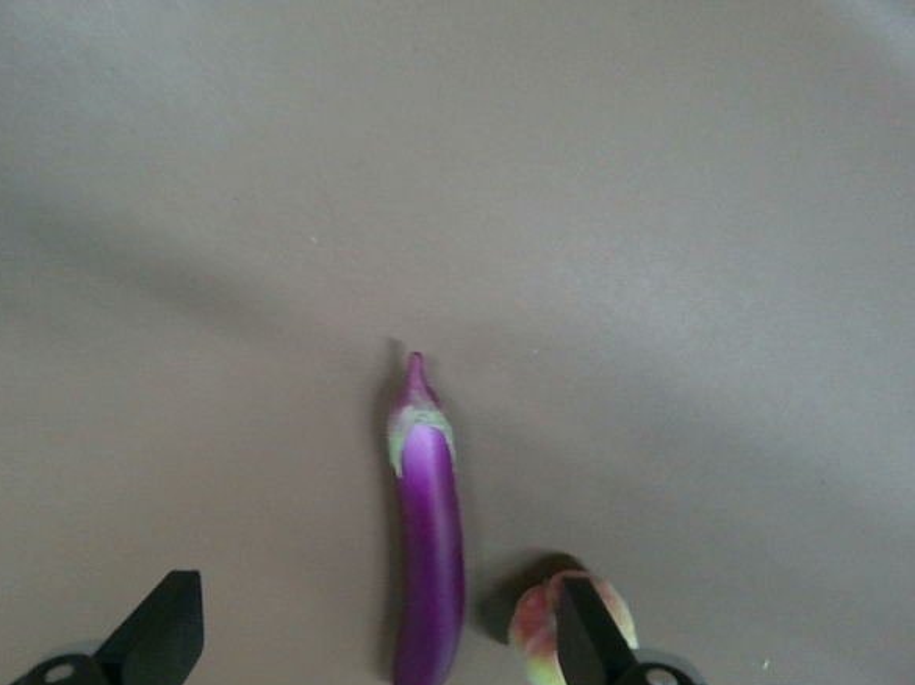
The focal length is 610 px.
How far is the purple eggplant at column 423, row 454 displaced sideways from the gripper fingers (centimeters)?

Maybe 1.2 cm to the right.

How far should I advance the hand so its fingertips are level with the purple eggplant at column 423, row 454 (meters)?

I'd say 0.187 m.

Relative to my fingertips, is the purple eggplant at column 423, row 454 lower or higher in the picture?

In the picture, the purple eggplant at column 423, row 454 appears higher than the fingertips.

